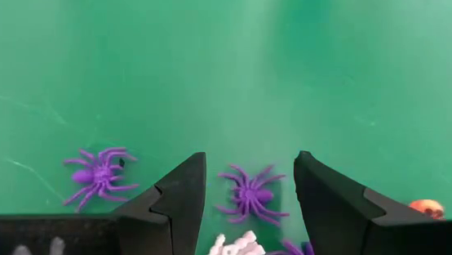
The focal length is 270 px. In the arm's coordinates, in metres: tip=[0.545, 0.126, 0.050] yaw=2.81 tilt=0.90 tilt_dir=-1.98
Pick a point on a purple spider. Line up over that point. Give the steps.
Purple spider: pixel (250, 194)
Where the gripper would land: (244, 179)
Gap right in the image: about 0.003 m
Gap up in the image: about -0.008 m
Image right, in the arm's axes = (cos(yaw), sin(yaw)) = (cos(2.81), sin(2.81)) = (-0.946, 0.326)
Image up, in the arm's axes = (-sin(yaw), cos(yaw)) = (-0.326, -0.946)
Move = gap right * image right + gap up * image up = 0.003 * (-0.946, 0.326) + (-0.008) * (-0.326, -0.946) = (0.000, 0.009) m
Target = tip + move = (0.545, 0.126) + (0.000, 0.009) = (0.545, 0.135) m
Length of the move = sqrt(0.000^2 + 0.009^2) = 0.009 m
Lined up before moving (within 0.02 m)? 0.009 < 0.02, so yes
